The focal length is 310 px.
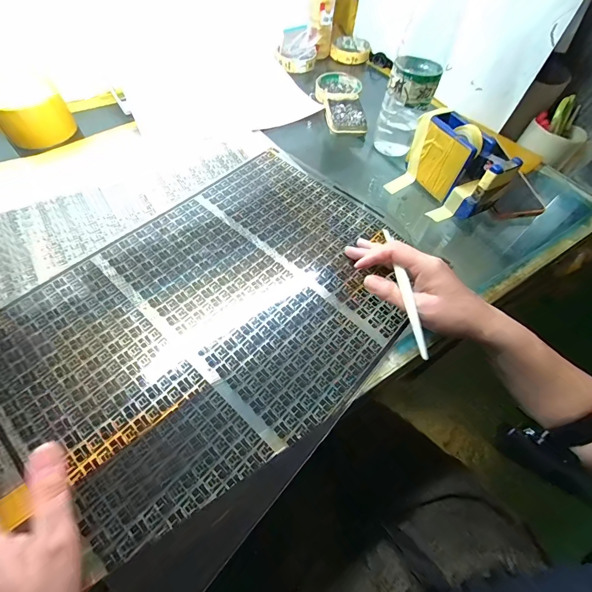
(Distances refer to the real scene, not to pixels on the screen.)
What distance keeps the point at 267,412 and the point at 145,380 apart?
11.2cm

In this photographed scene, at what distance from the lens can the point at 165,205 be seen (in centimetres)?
39.4

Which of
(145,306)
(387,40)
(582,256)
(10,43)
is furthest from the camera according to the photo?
(387,40)

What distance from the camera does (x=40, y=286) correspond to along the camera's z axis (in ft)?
1.06

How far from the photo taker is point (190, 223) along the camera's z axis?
1.241 ft

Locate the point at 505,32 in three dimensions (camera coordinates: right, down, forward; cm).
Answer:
(30.9, -38.9, 45.5)

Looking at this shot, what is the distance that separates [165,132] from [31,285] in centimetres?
30.8

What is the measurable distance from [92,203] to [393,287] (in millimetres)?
379

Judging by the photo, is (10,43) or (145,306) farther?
(10,43)

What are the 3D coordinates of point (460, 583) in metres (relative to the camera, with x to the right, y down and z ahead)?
(0.161, 0.281, 0.301)

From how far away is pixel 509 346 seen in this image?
0.949ft

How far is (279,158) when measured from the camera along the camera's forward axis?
455mm

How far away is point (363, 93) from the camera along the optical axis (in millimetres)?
710

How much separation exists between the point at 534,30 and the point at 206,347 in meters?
0.60

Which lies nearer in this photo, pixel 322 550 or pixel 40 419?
pixel 40 419

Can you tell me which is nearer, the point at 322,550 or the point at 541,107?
the point at 322,550

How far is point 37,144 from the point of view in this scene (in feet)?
1.50

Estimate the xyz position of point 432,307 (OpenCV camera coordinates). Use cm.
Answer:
(12.8, 1.1, 28.9)

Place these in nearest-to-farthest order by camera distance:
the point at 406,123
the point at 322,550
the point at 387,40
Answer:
1. the point at 322,550
2. the point at 406,123
3. the point at 387,40

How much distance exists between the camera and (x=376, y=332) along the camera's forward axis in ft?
1.04

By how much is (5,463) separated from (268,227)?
0.32 m

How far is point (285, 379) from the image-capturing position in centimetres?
28.7

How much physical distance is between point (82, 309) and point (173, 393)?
5.27 inches
